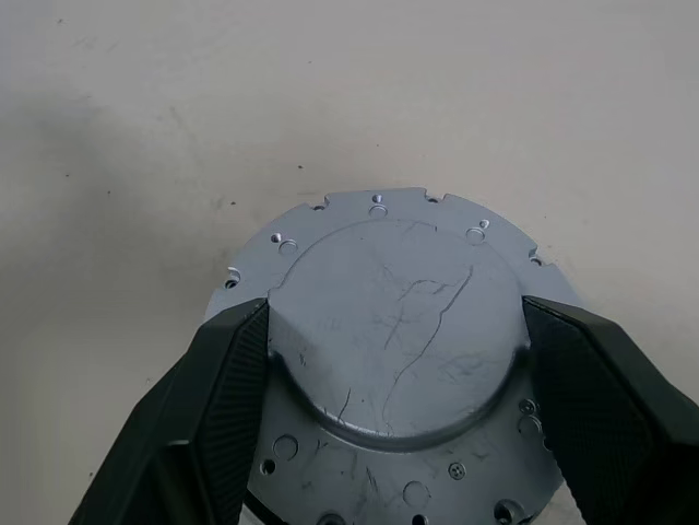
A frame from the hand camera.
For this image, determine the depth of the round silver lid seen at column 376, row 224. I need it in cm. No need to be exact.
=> 11 cm
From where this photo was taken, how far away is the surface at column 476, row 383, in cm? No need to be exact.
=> 9 cm
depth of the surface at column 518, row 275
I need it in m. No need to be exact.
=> 0.10 m
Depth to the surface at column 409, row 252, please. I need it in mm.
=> 103 mm
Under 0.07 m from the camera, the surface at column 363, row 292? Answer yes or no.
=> No
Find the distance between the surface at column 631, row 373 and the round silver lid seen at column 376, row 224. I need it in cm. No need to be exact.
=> 6 cm
